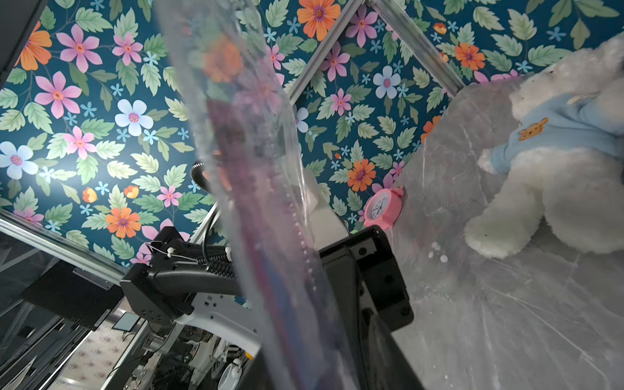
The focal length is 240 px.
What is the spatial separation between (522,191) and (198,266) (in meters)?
0.449

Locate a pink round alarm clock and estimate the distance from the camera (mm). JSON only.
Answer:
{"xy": [381, 208], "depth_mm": 648}

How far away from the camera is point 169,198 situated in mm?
747

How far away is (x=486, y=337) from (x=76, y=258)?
102.1 centimetres

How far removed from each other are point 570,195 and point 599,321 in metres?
0.130

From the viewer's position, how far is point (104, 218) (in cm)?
74.3

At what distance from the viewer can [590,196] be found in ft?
0.798

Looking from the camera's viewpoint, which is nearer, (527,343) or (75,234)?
(527,343)

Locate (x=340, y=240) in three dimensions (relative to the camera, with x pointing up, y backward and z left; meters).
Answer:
(-0.031, -0.179, -0.022)

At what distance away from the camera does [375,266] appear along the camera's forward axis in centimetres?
17.1

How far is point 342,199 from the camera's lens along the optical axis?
80.9 centimetres

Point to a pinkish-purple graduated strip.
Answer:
(248, 141)

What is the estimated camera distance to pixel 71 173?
699 mm

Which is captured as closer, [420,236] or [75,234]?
[420,236]

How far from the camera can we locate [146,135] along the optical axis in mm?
693

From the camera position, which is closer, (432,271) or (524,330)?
(524,330)

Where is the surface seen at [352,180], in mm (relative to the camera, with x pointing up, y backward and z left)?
(44, -796, -136)

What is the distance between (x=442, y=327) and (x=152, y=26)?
34.88 inches

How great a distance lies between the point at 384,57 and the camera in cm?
70.8
